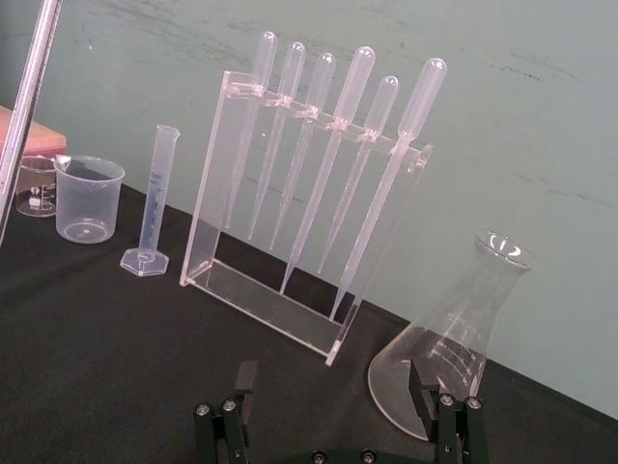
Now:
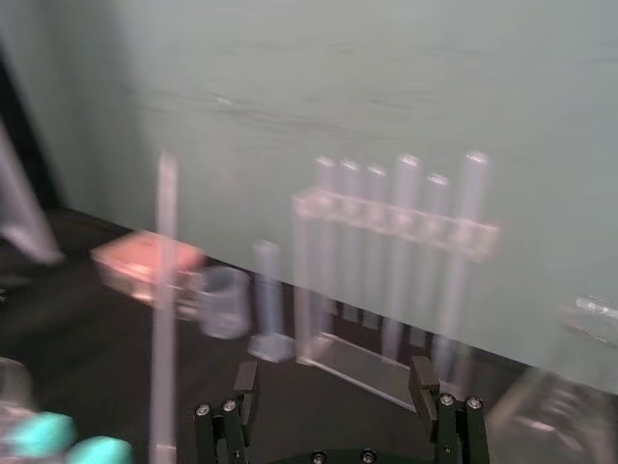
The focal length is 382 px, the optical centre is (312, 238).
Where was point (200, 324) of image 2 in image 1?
[50, 224]
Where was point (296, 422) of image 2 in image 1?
[165, 342]
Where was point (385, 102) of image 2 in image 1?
[314, 53]
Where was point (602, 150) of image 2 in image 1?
[491, 150]
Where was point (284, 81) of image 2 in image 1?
out of view
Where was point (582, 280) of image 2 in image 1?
[450, 266]
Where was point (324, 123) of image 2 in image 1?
[245, 57]
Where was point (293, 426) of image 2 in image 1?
[160, 345]
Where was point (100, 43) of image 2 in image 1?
out of view
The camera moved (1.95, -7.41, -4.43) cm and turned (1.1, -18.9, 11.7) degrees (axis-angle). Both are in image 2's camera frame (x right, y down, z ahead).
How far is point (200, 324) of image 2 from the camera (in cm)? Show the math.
Match in image 1: (50, 224)
Lens distortion: small
With the camera's turn undone = (50, 224) rotated by (-1.1, 18.9, -11.7) degrees = (208, 267)
Disparity in y = 267 - 324 = -57 px
Pixels from centre = 267 - 238 = 29 px
Depth = (focal length * move down - pixels from centre * move ahead) / disparity = (382 * (-7.41) - 29 * (-4.43)) / (-57) = (-2830.62 - (-128.47)) / (-57) = -2702.15 / (-57) = 47.4 cm
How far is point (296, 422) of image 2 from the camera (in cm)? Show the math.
Match in image 1: (165, 342)
Lens distortion: small
With the camera's turn undone = (165, 342) rotated by (-1.1, 18.9, -11.7) degrees = (319, 357)
Disparity in y = 357 - 422 = -65 px
Pixels from centre = 357 - 238 = 119 px
Depth = (focal length * move down - pixels from centre * move ahead) / disparity = (382 * (-7.41) - 119 * (-4.43)) / (-65) = (-2830.62 - (-527.17)) / (-65) = -2303.45 / (-65) = 35.4 cm
